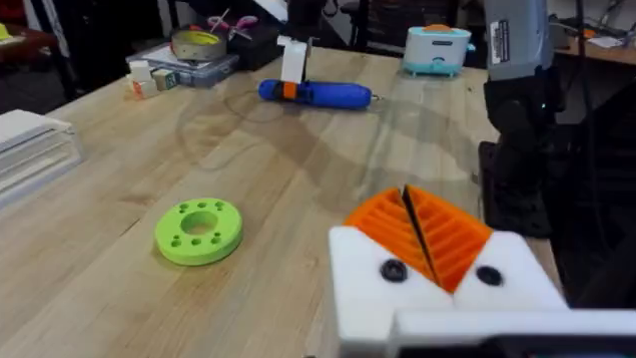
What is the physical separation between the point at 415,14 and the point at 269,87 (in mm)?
1454

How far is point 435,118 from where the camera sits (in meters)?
0.653

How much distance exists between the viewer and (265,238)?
396 millimetres

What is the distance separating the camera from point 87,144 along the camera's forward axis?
0.535 metres

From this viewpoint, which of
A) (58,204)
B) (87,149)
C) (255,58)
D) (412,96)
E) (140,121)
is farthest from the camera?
(255,58)

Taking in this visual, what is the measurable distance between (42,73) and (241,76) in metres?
3.065

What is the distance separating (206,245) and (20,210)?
0.240 metres

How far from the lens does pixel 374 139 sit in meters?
0.582

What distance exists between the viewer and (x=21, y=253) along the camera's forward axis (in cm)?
36.4

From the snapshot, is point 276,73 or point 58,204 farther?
point 276,73

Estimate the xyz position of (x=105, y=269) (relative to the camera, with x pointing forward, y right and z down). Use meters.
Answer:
(0.352, -0.207, 0.088)

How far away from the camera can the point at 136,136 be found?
56.0 cm

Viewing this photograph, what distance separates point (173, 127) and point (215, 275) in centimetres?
32.0

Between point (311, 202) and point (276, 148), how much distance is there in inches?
5.27

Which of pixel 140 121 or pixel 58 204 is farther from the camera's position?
pixel 140 121

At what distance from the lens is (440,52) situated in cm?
79.7

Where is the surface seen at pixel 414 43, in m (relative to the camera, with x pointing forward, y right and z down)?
(0.795, 0.209, -0.293)

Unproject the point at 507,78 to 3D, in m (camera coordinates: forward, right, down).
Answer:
(0.410, 0.211, -0.112)

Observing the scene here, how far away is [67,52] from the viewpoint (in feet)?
7.870

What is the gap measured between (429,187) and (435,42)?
17.25 inches

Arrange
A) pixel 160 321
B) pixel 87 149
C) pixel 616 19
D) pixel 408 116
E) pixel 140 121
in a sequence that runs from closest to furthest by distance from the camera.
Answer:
1. pixel 160 321
2. pixel 87 149
3. pixel 140 121
4. pixel 408 116
5. pixel 616 19

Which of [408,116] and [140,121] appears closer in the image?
[140,121]

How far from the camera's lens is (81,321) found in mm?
307
